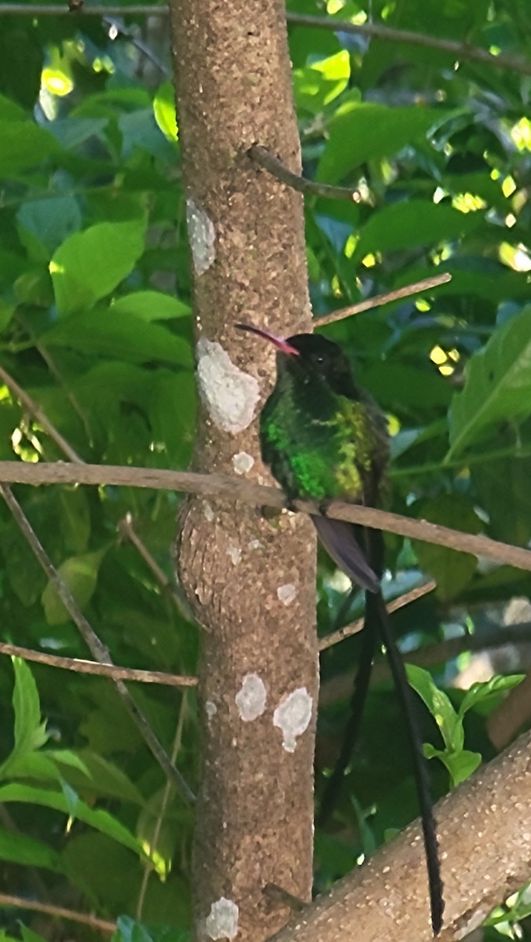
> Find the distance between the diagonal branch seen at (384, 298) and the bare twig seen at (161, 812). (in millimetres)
250
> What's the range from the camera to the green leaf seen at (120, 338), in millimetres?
621
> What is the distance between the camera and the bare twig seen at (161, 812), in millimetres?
716
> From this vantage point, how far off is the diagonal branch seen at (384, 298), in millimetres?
580
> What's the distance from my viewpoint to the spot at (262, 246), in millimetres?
597
